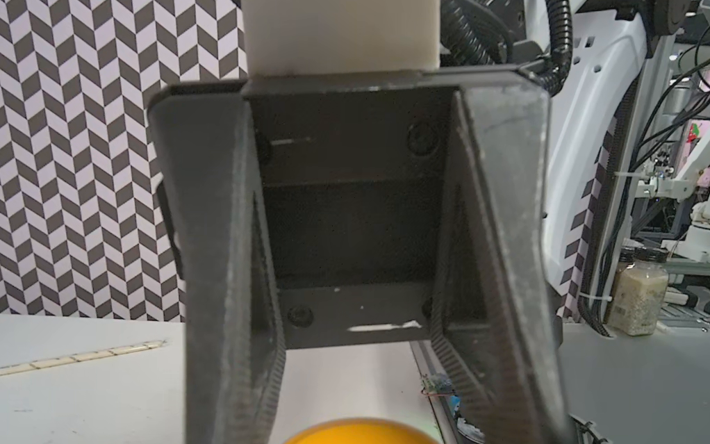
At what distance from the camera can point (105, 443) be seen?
352mm

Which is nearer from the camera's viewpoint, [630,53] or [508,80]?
[508,80]

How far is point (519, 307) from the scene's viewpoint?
0.068 m

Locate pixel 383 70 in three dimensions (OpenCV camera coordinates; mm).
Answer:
(7, -32, 119)

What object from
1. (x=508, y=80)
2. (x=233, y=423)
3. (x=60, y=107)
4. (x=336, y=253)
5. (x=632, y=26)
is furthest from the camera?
(x=60, y=107)

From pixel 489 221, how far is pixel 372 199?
0.152 feet

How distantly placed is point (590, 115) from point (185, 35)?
1.568 feet

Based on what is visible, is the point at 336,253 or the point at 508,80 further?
the point at 336,253

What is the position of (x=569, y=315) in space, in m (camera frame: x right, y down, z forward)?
(0.311, 0.131, 0.680)

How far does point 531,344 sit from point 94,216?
0.690 meters

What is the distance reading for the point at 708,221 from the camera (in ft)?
3.227

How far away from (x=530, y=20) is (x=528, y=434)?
274 mm

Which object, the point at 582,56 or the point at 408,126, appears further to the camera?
the point at 582,56

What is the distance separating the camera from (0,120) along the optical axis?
0.613 m

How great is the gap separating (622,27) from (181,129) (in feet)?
1.244

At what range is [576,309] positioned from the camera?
2.216 feet

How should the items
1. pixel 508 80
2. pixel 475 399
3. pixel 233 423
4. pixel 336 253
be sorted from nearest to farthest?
pixel 233 423 < pixel 475 399 < pixel 508 80 < pixel 336 253

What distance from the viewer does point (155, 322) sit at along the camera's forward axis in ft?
1.942

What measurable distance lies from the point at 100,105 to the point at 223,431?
2.180ft

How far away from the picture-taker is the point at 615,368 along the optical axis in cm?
55.6

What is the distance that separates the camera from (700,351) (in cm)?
62.7

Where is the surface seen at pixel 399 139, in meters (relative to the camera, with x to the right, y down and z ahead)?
(0.010, -0.016, 0.114)

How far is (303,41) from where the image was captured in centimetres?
11.4
